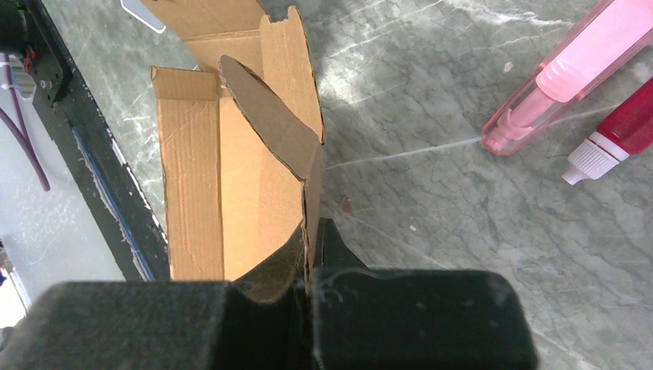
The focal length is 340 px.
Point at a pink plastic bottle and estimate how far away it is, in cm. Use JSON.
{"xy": [569, 69], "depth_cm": 15.1}
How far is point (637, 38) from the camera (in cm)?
13.9
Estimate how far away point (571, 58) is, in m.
0.150
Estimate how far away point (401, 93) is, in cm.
20.6
